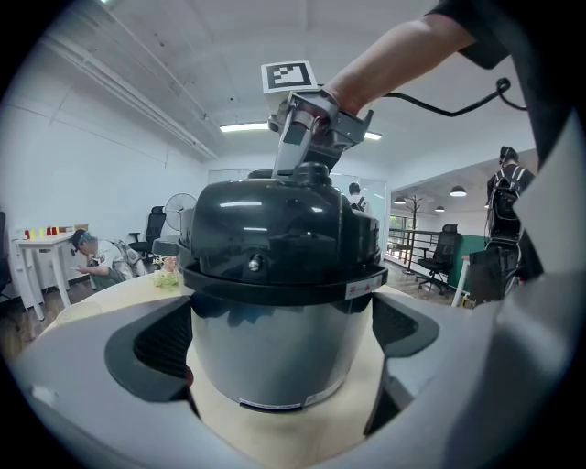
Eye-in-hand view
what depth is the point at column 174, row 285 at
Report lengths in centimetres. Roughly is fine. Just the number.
37
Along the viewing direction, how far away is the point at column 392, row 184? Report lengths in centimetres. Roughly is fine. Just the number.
374
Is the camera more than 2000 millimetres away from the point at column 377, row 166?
Yes.
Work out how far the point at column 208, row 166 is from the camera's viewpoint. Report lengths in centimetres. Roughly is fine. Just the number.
375
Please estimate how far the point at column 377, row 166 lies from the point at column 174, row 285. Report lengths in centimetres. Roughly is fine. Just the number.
511
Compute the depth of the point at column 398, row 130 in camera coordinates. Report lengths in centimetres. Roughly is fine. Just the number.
271
